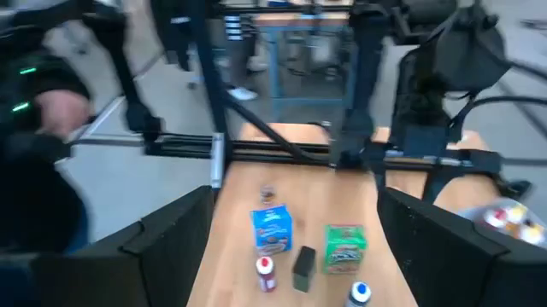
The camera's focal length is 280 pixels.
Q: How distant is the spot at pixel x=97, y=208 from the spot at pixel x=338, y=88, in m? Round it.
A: 1.96 m
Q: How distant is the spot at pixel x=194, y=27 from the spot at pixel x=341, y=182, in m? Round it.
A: 0.52 m
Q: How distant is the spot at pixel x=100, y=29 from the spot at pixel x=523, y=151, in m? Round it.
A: 2.55 m
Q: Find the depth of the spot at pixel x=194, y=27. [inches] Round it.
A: 22 in
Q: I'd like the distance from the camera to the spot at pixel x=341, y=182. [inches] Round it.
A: 30 in
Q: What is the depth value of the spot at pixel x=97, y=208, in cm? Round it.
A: 179 cm
